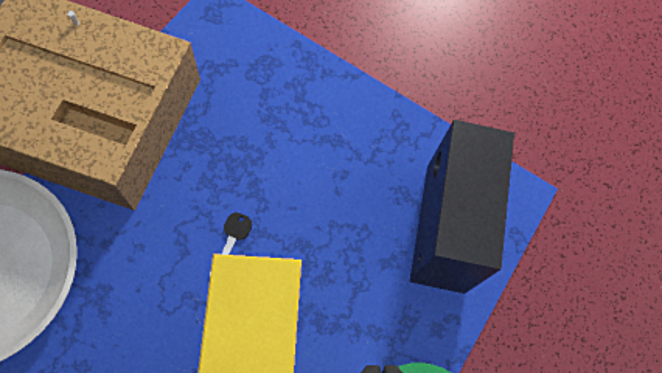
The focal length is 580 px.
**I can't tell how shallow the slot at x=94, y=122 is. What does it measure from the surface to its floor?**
1.4 cm

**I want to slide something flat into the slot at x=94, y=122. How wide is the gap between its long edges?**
1.7 cm

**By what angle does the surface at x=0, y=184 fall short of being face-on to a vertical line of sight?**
43°

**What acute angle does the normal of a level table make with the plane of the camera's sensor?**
68°

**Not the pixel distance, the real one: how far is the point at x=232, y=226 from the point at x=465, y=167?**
17.5 cm

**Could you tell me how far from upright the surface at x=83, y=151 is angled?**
90°

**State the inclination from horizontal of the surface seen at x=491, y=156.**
0°

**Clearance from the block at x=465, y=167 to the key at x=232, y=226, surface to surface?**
12.4 cm

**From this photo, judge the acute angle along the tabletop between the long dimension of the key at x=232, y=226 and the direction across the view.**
68°

